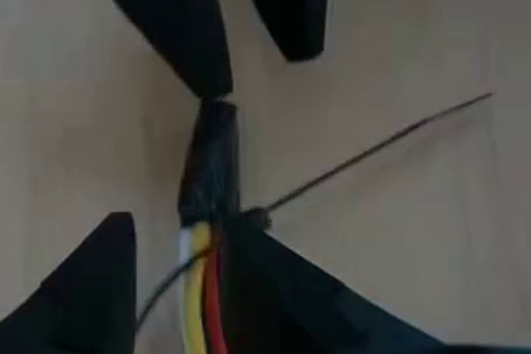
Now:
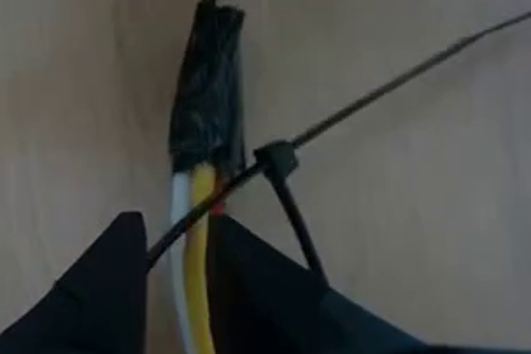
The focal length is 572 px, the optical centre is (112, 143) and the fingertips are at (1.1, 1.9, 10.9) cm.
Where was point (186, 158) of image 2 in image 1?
[188, 218]
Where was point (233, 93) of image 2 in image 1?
[229, 169]
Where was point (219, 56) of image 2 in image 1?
[213, 142]
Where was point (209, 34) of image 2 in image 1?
[205, 126]
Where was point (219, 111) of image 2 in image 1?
[214, 183]
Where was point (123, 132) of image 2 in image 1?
[146, 197]
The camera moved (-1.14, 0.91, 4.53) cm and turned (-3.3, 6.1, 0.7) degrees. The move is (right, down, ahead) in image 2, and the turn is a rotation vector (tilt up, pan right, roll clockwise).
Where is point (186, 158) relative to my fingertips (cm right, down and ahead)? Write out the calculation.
In image 1: (188, 218)
Lens distortion: small
With the camera's turn undone = (188, 218) rotated by (3.3, -6.1, -0.7) degrees = (127, 184)
Shift in x = 127 − 186 = -59 px
Pixels from centre = 127 − 112 = 15 px
Depth = (focal length × move right − pixels from centre × move ahead) ÷ shift = (572 × (-1.14) − 15 × 4.53) ÷ (-59) = (-652.08 − 67.95) ÷ (-59) = -720.03 ÷ (-59) = 12.2 cm
Right of the camera = (x − centre x) × depth ÷ focal length = (186 − 112) × 12.2 ÷ 572 = 1.6 cm
Down from the camera = (y − centre y) × depth ÷ focal length = (158 − 143) × 12.2 ÷ 572 = 0.3 cm
From the fingertips = (right, down, depth) − fingertips = (1.6, 0.3, 12.2) − (1.1, 1.9, 10.9) = (0.5, -1.6, 1.3) cm
Is that point where the fingertips would close? no
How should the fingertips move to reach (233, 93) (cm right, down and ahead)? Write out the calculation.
In image 1: (229, 169)
Lens distortion: small
With the camera's turn undone = (229, 169) rotated by (3.3, -6.1, -0.7) degrees = (167, 135)
Shift in x = 167 − 233 = -66 px
Pixels from centre = 167 − 112 = 55 px
Depth = (focal length × move right − pixels from centre × move ahead) ÷ shift = (572 × (-1.14) − 55 × 4.53) ÷ (-66) = (-652.08 − 249.15) ÷ (-66) = -901.23 ÷ (-66) = 13.7 cm
Right of the camera = (x − centre x) × depth ÷ focal length = (233 − 112) × 13.7 ÷ 572 = 2.9 cm
Down from the camera = (y − centre y) × depth ÷ focal length = (93 − 143) × 13.7 ÷ 572 = -1.2 cm
From the fingertips = (right, down, depth) − fingertips = (2.9, -1.2, 13.7) − (1.1, 1.9, 10.9) = (1.8, -3.1, 2.8) cm
Is that point where the fingertips would close? no
